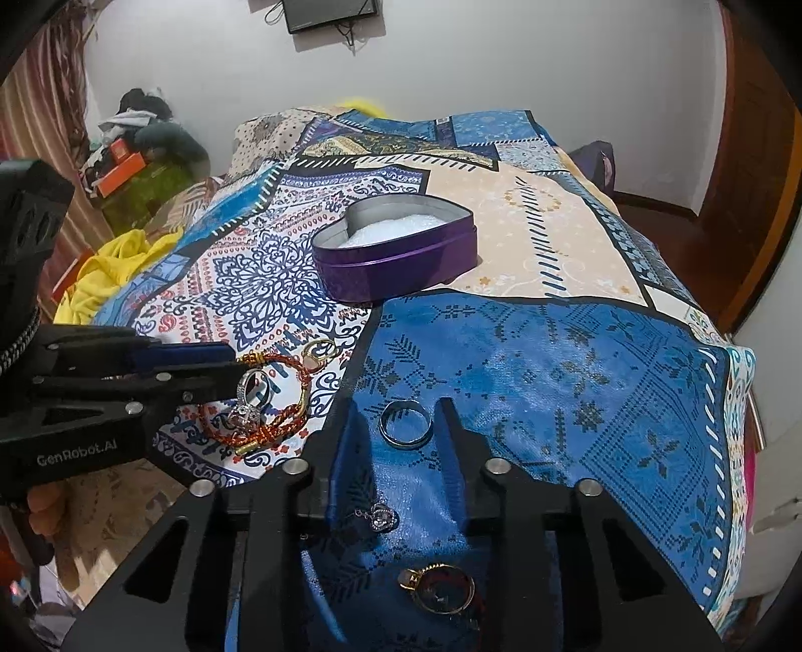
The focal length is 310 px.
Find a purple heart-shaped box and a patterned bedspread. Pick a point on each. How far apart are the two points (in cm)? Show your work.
Purple heart-shaped box: pixel (419, 261), depth ≈ 16.8 cm
Patterned bedspread: pixel (633, 394), depth ≈ 9.8 cm
Offset in the image plane ≈ 10.8 cm
Depth offset = 16.8 - 9.8 = 7.0 cm
Straight-line distance = √(offset in the image plane² + depth offset²) = √(10.8² + 7.0²) = 12.9 cm
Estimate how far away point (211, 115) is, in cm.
115.2
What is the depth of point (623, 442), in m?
0.090
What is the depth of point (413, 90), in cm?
107.5
